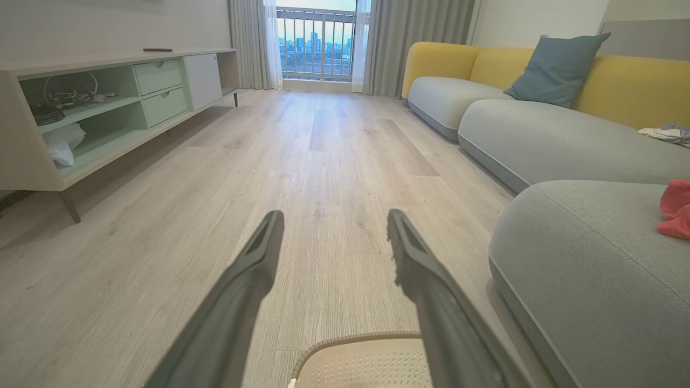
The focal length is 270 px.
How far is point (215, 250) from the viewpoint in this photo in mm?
813

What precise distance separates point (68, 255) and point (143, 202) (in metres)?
0.306

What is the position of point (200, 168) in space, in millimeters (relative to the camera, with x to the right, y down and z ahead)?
(-699, -85, 1293)

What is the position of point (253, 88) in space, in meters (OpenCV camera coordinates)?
(-1.137, -1.239, 3.344)

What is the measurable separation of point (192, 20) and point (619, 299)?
113.79 inches

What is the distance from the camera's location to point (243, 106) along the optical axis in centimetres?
246.3

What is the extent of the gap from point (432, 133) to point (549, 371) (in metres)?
1.806

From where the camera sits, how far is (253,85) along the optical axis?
10.900 ft

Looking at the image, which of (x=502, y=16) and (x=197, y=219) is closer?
(x=197, y=219)

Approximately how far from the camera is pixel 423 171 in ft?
4.705

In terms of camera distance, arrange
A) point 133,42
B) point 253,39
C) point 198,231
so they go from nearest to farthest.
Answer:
point 198,231
point 133,42
point 253,39

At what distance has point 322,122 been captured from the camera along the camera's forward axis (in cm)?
216.1

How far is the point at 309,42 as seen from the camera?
337.5cm

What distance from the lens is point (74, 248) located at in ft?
2.529

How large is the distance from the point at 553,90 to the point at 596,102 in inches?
9.02

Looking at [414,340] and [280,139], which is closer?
[414,340]

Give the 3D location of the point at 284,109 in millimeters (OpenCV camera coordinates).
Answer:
(-549, -726, 2489)

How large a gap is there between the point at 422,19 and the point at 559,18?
1574 mm

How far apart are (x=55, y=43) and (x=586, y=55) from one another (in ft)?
8.502

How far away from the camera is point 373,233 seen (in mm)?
934

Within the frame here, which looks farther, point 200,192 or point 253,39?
point 253,39

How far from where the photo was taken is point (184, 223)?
0.916 meters

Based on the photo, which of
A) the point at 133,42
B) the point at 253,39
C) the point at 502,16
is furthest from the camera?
the point at 253,39
